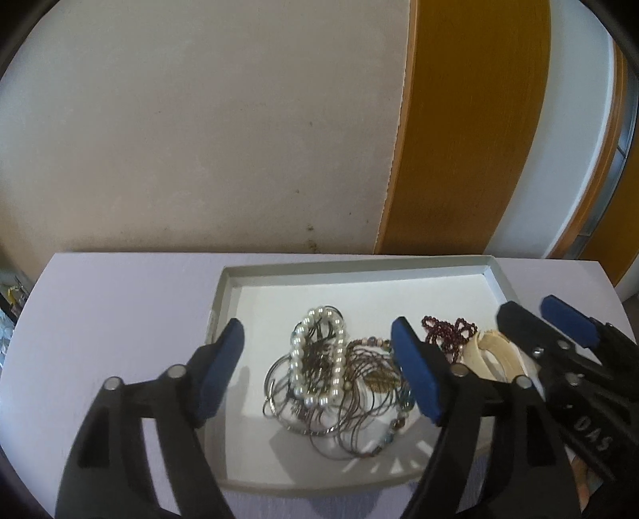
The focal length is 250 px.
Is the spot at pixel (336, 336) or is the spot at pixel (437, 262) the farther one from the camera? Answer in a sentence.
The spot at pixel (437, 262) sits farther back.

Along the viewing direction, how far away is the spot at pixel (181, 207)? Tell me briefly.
25.7 centimeters, roughly.

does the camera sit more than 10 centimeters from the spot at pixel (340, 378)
yep

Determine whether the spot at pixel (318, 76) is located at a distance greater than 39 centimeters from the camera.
nope

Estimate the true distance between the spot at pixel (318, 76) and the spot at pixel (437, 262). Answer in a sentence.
I get 21.6 centimeters.

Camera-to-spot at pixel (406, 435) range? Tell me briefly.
Roughly 14.2 centimeters.

